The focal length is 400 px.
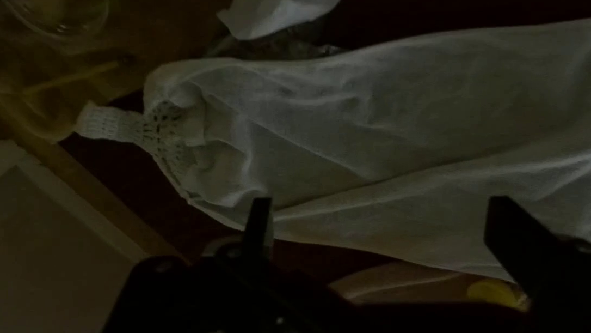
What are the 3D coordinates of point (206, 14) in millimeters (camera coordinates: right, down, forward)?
(-88, -150, 394)

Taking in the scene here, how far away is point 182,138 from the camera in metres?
0.485

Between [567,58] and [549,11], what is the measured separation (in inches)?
1.80

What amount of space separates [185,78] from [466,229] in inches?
15.11

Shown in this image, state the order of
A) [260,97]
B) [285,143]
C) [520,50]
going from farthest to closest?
1. [285,143]
2. [260,97]
3. [520,50]

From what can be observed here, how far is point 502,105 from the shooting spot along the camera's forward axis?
1.299 ft

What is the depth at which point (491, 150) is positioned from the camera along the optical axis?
0.426 m

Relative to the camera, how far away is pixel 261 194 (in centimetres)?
53.1

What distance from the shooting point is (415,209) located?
19.83 inches

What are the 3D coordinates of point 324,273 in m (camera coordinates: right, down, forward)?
(0.045, 0.166, 0.625)

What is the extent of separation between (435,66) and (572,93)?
129mm

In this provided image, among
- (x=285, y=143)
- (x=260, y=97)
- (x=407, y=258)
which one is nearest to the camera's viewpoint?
(x=260, y=97)

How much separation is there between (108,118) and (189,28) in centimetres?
16.6

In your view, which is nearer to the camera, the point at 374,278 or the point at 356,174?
the point at 356,174

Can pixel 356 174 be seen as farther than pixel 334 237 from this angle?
No

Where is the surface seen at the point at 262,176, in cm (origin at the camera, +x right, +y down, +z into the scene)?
(-4.2, 1.2, 51.1)

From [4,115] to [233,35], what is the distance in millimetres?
391

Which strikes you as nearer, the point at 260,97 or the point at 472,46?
the point at 472,46

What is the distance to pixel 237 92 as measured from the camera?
421 mm

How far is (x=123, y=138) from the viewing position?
51.5cm

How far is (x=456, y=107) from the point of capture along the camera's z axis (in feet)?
1.334

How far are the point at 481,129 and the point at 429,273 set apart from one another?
236mm

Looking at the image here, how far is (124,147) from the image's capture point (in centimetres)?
54.5
